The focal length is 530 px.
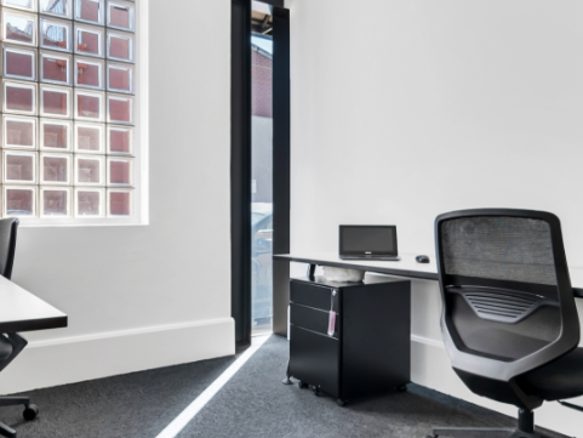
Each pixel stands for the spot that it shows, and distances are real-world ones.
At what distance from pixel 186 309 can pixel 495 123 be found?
210 cm

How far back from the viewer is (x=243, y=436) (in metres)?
2.33

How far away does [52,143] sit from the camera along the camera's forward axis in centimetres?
295

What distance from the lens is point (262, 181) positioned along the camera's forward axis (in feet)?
13.3

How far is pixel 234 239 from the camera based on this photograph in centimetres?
383

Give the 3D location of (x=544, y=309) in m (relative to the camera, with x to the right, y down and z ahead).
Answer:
(0.79, 0.29, 1.82)

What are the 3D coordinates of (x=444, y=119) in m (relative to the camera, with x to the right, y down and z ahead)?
(0.83, -0.55, 3.08)

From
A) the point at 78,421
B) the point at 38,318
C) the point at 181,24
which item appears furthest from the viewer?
the point at 181,24

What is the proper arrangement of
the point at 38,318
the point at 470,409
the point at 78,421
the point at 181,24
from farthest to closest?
the point at 181,24, the point at 470,409, the point at 78,421, the point at 38,318

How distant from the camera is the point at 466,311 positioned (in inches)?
79.6

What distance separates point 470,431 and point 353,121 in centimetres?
204

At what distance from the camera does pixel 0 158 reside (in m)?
2.76

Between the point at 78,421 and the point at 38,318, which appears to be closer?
the point at 38,318

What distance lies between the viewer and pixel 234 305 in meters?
3.85

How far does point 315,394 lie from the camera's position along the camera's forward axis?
9.48 ft

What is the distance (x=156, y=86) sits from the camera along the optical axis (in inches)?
129

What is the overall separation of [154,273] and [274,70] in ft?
6.09

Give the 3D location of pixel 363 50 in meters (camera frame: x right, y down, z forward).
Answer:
(0.45, -1.10, 3.52)

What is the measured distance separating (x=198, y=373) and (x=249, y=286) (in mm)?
884

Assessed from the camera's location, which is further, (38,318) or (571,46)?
(571,46)

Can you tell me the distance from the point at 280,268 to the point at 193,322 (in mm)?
903

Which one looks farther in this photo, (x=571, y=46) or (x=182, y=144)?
(x=182, y=144)

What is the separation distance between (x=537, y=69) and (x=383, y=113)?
3.04 ft
